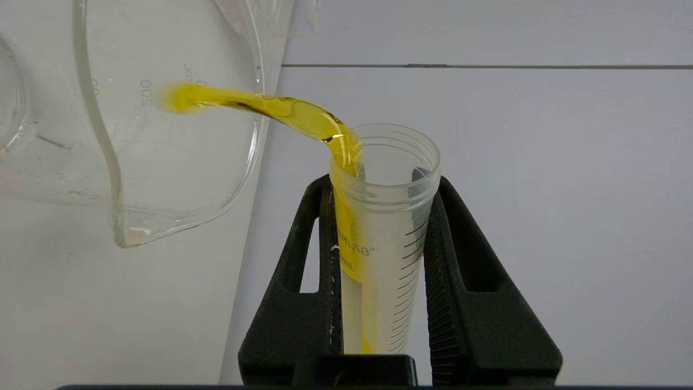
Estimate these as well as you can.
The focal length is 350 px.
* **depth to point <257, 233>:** 14.9 in.
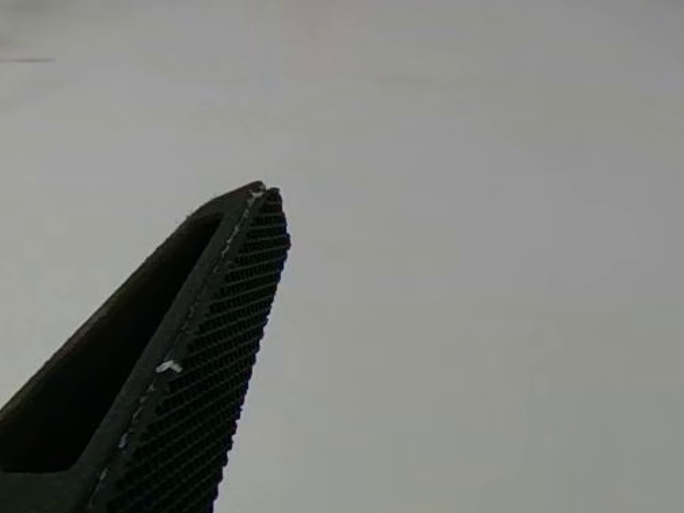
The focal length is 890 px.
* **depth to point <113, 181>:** 15.7 in.
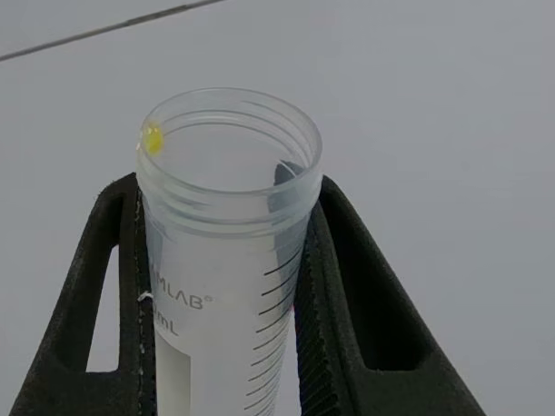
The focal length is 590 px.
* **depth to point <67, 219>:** 15.6 in.
